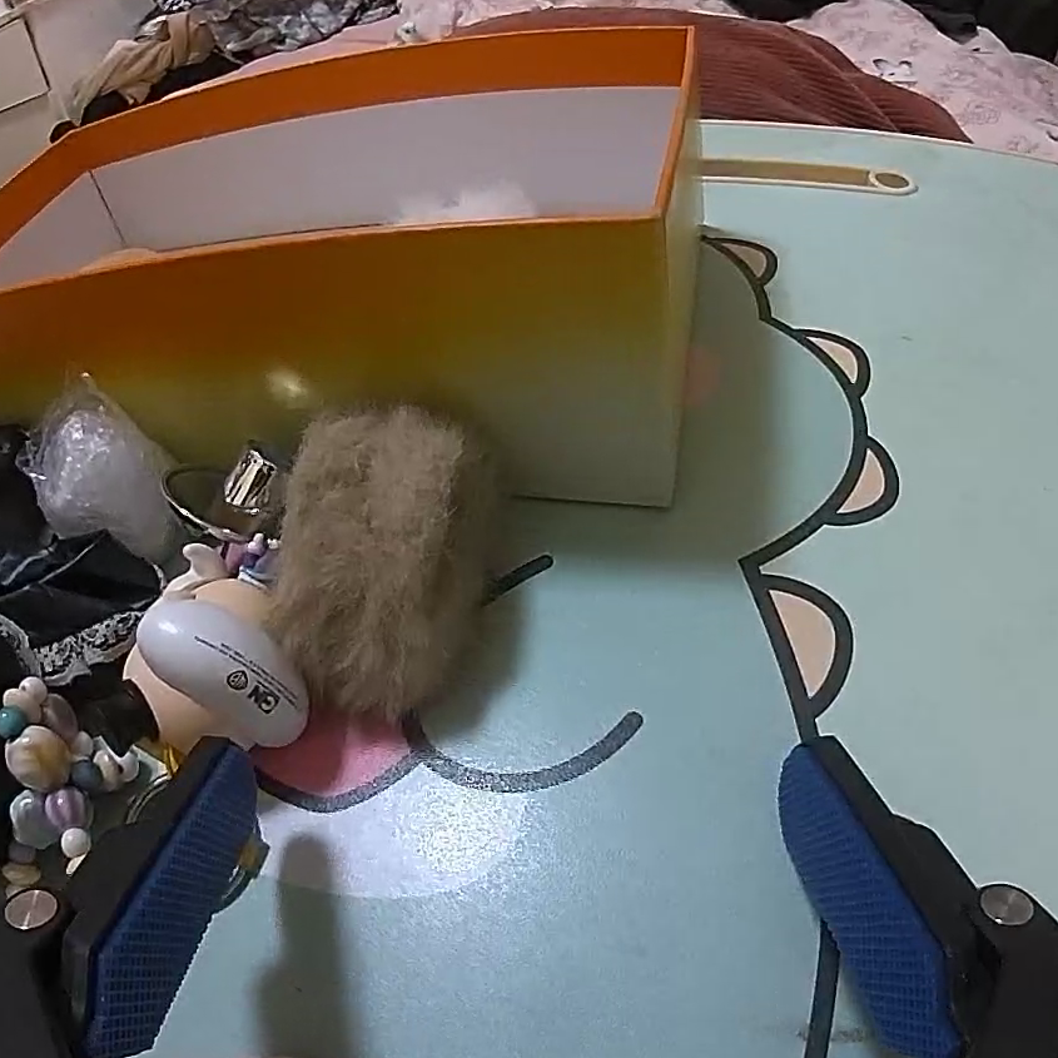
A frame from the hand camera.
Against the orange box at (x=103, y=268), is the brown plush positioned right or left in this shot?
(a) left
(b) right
(b) right

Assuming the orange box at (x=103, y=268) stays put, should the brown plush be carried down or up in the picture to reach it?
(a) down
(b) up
(b) up

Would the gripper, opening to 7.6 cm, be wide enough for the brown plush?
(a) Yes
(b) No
(a) Yes

